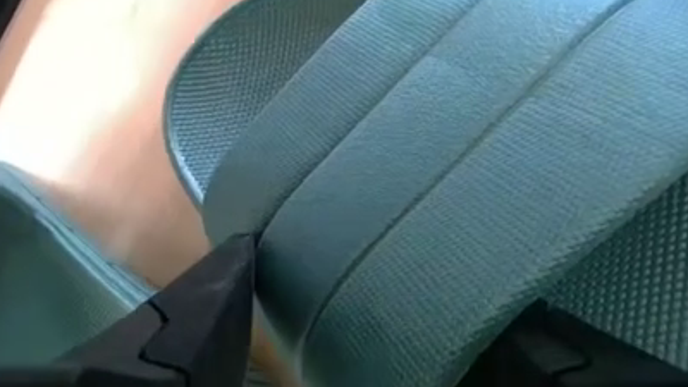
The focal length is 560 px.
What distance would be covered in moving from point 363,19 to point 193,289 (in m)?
0.063

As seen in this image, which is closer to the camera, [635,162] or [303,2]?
[635,162]

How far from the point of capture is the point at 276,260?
0.101 m

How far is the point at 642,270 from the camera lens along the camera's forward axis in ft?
0.323

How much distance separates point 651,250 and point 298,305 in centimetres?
5.9

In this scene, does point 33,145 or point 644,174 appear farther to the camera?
point 33,145

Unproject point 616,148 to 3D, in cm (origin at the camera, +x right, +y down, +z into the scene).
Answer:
(3.6, -0.6, 7.8)

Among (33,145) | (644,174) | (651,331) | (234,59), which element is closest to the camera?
(644,174)

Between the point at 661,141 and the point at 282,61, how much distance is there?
0.090 m

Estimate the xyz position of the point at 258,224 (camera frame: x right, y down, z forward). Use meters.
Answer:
(-0.017, 0.006, 0.108)

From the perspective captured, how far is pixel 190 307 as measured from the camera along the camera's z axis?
73 millimetres

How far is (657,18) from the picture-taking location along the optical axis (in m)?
0.085

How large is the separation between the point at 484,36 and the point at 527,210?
0.032 meters

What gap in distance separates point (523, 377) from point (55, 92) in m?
0.233

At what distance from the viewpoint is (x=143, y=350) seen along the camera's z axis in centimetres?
6.1

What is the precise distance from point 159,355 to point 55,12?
0.254m

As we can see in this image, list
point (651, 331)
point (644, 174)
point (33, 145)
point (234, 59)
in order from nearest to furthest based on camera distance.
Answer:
1. point (644, 174)
2. point (651, 331)
3. point (234, 59)
4. point (33, 145)

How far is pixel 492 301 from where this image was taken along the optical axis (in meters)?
0.079

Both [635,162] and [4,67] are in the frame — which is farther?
[4,67]

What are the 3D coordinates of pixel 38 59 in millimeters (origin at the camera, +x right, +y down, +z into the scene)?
(-147, -64, 250)

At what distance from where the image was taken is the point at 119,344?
6.2cm

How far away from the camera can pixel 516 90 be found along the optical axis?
8.8cm

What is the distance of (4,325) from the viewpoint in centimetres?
18.2
